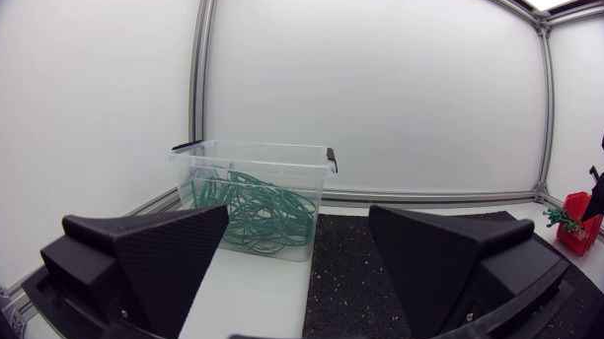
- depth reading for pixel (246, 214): 34.0 centimeters
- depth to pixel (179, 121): 54.5 centimeters
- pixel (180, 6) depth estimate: 41.7 centimeters
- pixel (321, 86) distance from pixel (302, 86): 5.2 centimeters
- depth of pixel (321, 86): 57.8 centimeters
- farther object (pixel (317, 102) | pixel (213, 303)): Pixel (317, 102)
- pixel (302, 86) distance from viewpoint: 58.3 centimeters
